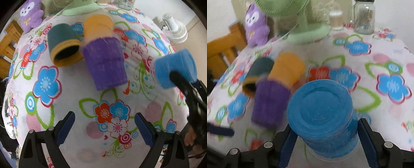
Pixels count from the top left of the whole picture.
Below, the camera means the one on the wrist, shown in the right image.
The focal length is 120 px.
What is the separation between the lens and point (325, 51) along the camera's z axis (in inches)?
14.08

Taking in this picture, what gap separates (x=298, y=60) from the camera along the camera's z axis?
0.251 metres

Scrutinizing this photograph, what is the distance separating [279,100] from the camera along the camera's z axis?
19.9 cm

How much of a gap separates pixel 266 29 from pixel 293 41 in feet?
0.568

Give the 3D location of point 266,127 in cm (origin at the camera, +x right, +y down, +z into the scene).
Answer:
(-8.1, 7.6, 20.5)

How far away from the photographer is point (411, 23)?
41.7cm

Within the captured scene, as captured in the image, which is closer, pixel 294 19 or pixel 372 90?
pixel 372 90

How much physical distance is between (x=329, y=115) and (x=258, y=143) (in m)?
0.178

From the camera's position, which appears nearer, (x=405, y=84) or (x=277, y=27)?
(x=405, y=84)

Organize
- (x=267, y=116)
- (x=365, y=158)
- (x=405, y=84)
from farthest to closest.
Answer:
(x=405, y=84) > (x=267, y=116) > (x=365, y=158)

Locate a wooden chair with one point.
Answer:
[221,52]

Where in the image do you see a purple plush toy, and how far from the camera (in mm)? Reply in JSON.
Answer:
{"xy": [256, 24], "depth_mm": 469}

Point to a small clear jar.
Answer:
(336, 19)

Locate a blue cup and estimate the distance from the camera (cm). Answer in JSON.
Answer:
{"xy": [323, 112], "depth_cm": 9.2}

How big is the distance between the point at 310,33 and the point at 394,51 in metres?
0.301

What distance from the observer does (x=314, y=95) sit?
0.336 feet

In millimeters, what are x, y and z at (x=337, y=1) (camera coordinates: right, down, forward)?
(102, -363, 444)

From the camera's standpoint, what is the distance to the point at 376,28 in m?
0.433

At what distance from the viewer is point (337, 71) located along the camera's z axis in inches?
11.14

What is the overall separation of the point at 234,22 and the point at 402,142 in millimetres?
849

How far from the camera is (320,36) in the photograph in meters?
0.430
